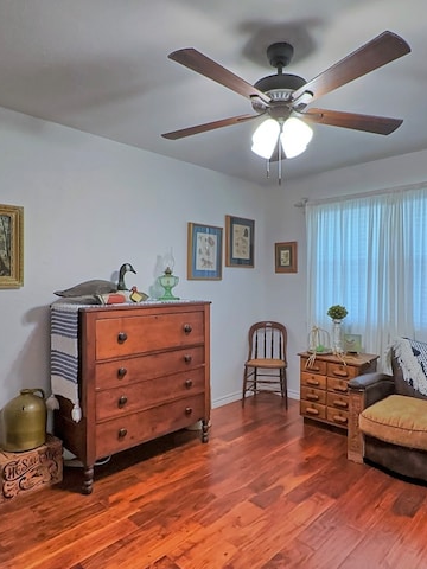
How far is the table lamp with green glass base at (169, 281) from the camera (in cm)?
335.2
